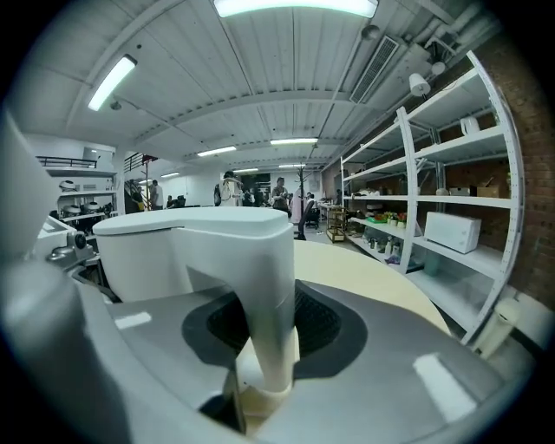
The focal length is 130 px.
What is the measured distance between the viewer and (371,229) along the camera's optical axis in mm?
2289

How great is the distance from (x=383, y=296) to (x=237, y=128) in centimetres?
402.6

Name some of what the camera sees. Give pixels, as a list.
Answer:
- handle (261, 261)

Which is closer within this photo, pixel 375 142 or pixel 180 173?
pixel 375 142

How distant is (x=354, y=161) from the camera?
2.776m

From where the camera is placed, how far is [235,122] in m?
2.724

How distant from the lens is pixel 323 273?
0.399 meters

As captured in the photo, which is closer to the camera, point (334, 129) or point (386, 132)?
point (386, 132)

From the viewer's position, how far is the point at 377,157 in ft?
7.455

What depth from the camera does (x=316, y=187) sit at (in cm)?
515.4

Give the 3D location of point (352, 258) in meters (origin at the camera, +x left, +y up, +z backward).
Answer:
(-0.304, -0.165, -0.481)

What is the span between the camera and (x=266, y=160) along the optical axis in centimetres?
505.9

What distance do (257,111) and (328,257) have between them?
10.529 feet

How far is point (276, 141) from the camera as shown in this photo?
3.199 meters

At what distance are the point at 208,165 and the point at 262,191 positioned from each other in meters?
2.491

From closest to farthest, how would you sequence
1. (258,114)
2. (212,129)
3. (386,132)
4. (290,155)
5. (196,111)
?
1. (386,132)
2. (196,111)
3. (258,114)
4. (212,129)
5. (290,155)

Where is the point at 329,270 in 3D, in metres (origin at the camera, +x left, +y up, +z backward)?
(-0.174, -0.179, -0.412)

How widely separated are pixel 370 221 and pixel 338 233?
1.210 m
